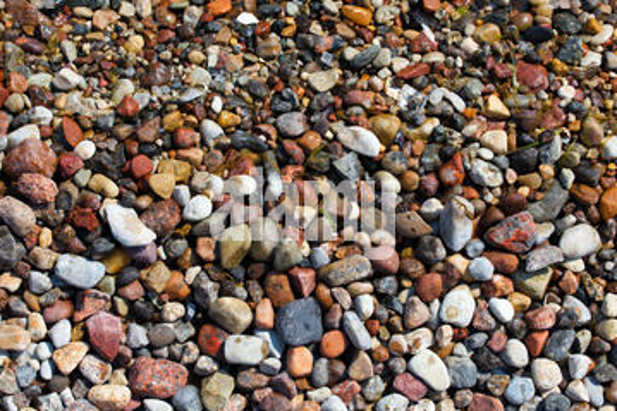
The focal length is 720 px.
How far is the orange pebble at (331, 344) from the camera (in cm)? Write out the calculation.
Opposite edges: (333, 330), (333, 358)
True span ≈ 9.4 cm
Span in pixels = 358 − 330 = 28 px
Depth = focal length × true span / span in pixels = 720 × 9.4 / 28 = 241.7 cm
